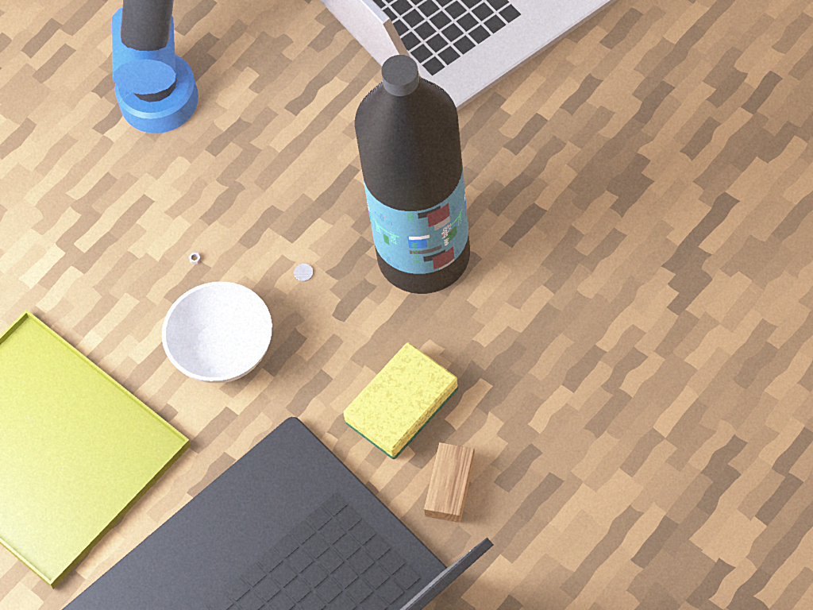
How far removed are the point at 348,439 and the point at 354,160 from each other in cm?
29.3

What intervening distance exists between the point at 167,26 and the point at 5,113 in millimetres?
234

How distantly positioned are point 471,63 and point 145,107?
0.318 m

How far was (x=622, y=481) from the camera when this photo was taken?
2.001m

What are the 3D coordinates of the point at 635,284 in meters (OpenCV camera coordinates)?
(0.212, -0.019, 2.090)

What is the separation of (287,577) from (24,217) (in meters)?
0.460

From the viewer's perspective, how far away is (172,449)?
2042mm

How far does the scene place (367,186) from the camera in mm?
1969

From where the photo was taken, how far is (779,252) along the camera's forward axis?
2.095 meters

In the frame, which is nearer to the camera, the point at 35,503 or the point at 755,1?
the point at 35,503

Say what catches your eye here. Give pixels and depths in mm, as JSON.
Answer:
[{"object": "coin", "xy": [303, 272], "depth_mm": 2117}, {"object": "bottle", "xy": [414, 179], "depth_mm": 1915}]

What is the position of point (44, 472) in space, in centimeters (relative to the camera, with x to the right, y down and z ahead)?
(-32.7, 15.1, 204.1)

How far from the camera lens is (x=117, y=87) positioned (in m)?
2.189

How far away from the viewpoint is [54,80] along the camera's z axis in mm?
2238

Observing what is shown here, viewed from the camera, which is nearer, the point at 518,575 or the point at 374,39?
the point at 518,575

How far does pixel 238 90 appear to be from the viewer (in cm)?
221.7

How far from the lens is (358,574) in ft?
6.448

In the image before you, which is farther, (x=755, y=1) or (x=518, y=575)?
(x=755, y=1)
